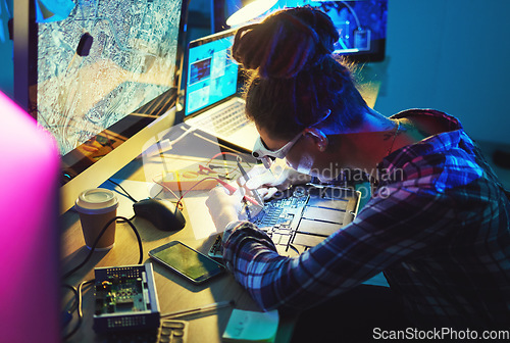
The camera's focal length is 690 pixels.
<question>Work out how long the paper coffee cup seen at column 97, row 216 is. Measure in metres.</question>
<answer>about 0.108m</answer>
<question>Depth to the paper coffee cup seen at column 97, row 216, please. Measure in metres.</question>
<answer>about 1.184m</answer>
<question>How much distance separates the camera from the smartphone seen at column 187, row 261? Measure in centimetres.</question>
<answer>about 118.8cm</answer>
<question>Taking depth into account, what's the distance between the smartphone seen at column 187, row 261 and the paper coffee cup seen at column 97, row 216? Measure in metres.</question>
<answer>about 0.172m</answer>
